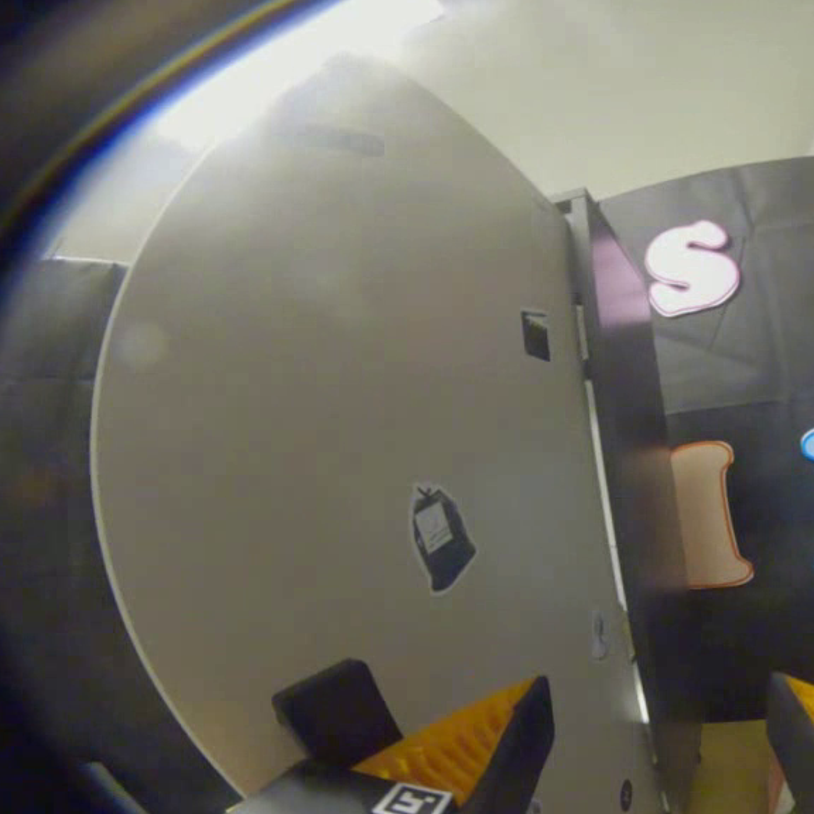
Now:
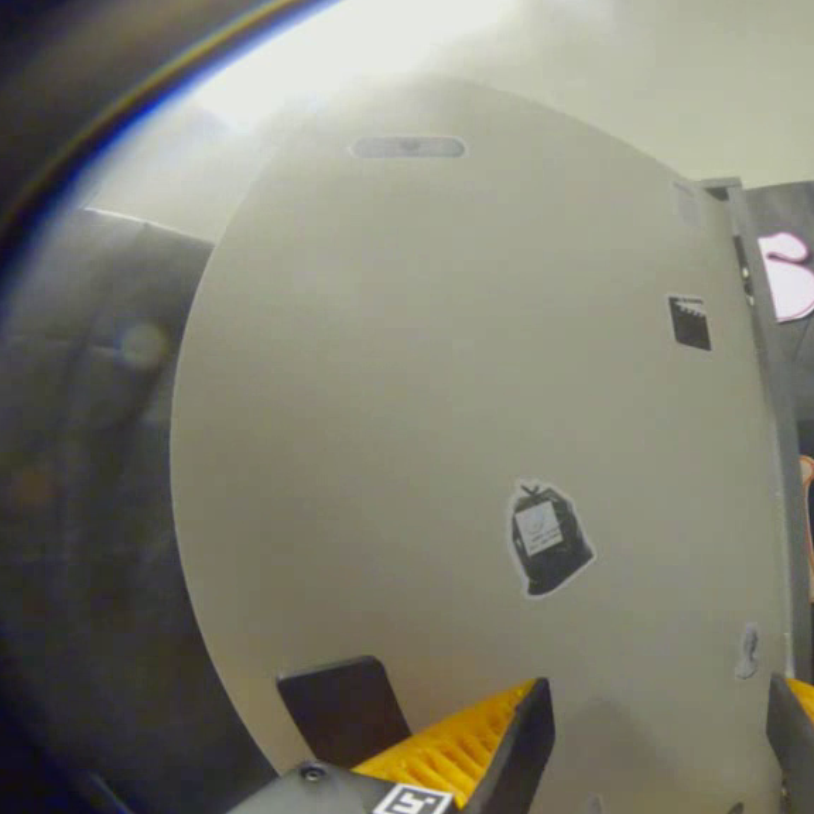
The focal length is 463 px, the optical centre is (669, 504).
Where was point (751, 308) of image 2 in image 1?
[577, 319]
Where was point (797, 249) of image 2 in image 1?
[717, 236]
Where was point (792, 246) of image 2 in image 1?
[711, 233]
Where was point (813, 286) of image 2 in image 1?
[730, 272]
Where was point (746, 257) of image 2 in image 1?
[578, 270]
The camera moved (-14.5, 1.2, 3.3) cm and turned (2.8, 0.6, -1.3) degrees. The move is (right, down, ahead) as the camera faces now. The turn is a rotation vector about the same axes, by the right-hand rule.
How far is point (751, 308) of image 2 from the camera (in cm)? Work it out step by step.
In image 1: (577, 319)
Lens distortion: too large to triangulate
Depth ≈ 34.4 cm
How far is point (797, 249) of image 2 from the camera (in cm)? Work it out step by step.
In image 1: (717, 236)
Lens distortion: too large to triangulate
Depth ≈ 72.1 cm
